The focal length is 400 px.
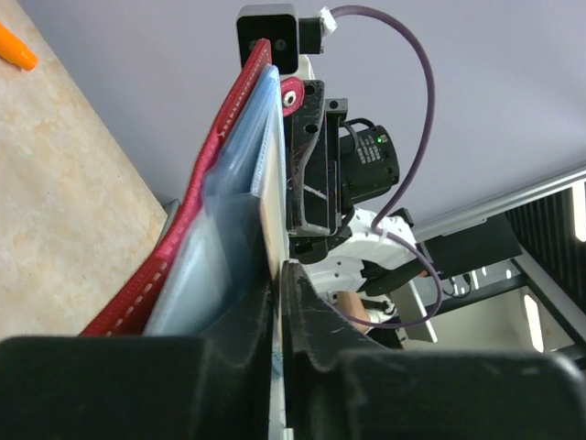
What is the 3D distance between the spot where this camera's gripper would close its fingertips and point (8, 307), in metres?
0.369

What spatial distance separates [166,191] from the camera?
82.0 cm

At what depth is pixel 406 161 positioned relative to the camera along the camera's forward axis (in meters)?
0.815

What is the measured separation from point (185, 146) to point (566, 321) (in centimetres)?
454.9

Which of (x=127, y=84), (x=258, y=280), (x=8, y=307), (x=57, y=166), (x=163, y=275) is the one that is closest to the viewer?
(x=163, y=275)

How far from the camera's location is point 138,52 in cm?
66.9

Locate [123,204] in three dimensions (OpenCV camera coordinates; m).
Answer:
(-0.279, -0.025, 0.641)

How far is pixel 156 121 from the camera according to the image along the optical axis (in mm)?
737

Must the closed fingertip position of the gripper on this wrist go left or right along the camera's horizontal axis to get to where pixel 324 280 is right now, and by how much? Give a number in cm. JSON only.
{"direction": "right", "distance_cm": 5.0}

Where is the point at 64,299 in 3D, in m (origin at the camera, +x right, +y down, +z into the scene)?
(-0.267, 0.093, 0.452)

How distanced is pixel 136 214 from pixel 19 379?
0.687 metres

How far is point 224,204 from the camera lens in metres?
0.111

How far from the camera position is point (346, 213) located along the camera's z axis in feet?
1.248

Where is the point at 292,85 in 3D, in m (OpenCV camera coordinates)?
(0.000, -0.083, 0.245)

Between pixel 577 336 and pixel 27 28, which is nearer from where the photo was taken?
pixel 27 28

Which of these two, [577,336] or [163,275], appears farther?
[577,336]

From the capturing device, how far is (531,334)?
4430 mm

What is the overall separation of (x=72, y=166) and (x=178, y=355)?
0.605 m

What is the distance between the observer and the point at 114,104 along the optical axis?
713mm

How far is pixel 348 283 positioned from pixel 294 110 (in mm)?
392

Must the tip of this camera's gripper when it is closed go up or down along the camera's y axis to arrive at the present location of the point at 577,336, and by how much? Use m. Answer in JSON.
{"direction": "down", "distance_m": 1.124}

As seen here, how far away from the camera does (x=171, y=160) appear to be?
78.3 centimetres

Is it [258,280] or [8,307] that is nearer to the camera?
[258,280]

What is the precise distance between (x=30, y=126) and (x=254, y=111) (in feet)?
1.658

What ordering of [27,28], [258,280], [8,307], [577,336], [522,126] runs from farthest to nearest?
[577,336]
[522,126]
[27,28]
[8,307]
[258,280]

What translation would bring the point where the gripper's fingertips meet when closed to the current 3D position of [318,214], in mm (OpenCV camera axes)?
(19, -23, 100)

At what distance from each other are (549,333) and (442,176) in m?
4.422
